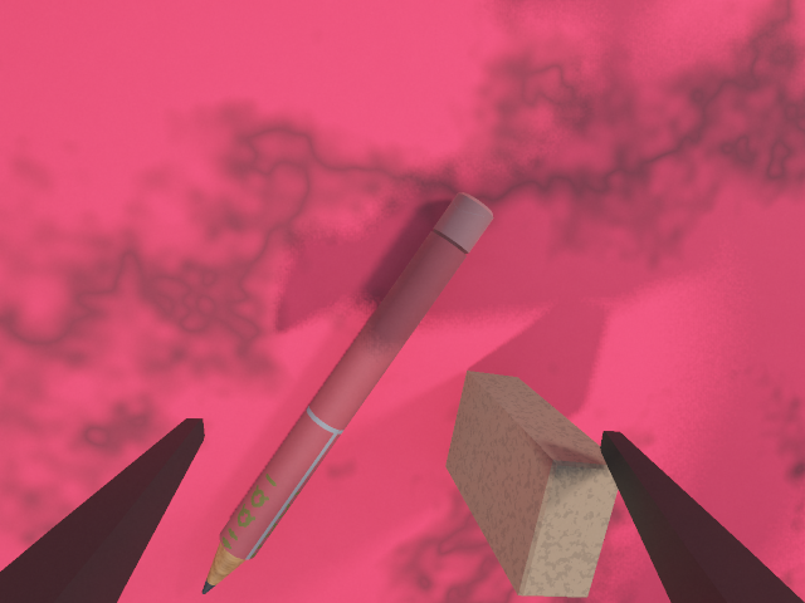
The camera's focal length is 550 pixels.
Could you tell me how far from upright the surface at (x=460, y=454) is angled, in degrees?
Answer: 0
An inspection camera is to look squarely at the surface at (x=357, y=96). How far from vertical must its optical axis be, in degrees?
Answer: 0
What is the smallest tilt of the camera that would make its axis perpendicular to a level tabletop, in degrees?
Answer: 17
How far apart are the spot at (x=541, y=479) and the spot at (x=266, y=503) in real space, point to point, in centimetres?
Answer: 8.2
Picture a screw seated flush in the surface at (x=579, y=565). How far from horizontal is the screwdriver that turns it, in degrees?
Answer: 90
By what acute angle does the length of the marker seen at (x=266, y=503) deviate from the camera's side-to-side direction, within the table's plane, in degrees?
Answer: 54
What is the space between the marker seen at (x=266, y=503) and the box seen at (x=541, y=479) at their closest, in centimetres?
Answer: 2.5
